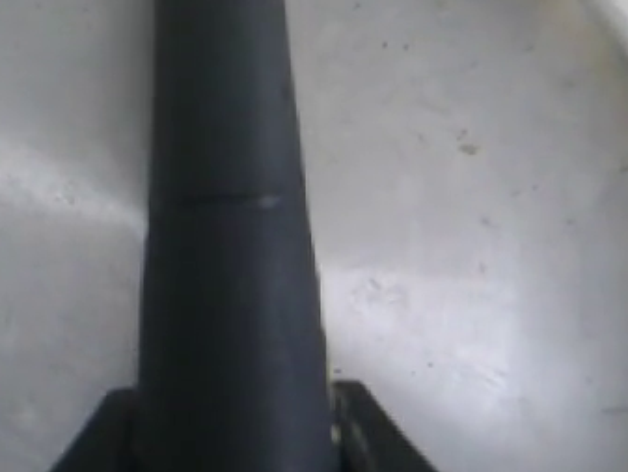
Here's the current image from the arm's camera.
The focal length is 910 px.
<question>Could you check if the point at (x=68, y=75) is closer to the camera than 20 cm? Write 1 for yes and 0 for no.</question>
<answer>1</answer>
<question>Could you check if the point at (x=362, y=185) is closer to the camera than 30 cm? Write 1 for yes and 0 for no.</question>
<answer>1</answer>
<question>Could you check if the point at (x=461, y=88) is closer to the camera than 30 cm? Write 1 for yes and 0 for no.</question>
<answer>1</answer>
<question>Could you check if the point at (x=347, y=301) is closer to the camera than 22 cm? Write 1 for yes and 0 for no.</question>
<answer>1</answer>
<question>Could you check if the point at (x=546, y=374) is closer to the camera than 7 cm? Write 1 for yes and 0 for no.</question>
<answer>0</answer>
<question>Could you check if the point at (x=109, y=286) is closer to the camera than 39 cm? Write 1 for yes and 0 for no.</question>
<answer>1</answer>
